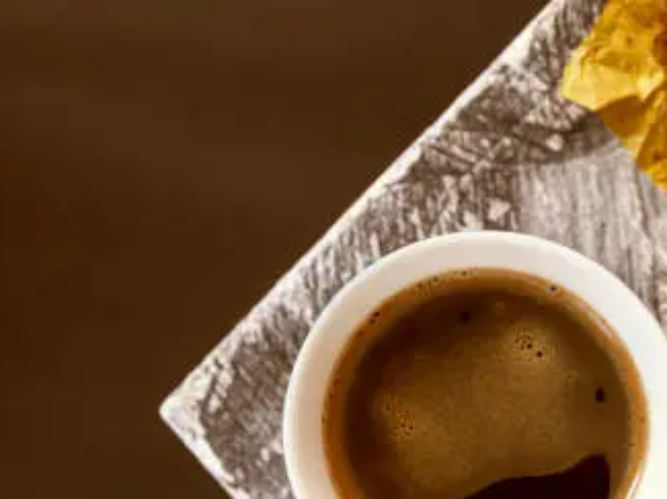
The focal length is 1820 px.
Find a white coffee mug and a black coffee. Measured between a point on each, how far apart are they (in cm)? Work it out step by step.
White coffee mug: at (657, 467), depth ~ 39.0 cm
Black coffee: at (485, 426), depth ~ 41.8 cm
Offset across the image ~ 3.5 cm
Depth offset = 41.8 - 39.0 = 2.8 cm
Distance = sqrt(offset across the image**2 + depth offset**2) = sqrt(3.5**2 + 2.8**2) = 4.5 cm
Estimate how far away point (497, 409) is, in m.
0.420
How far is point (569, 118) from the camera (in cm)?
44.2
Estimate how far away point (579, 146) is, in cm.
44.1
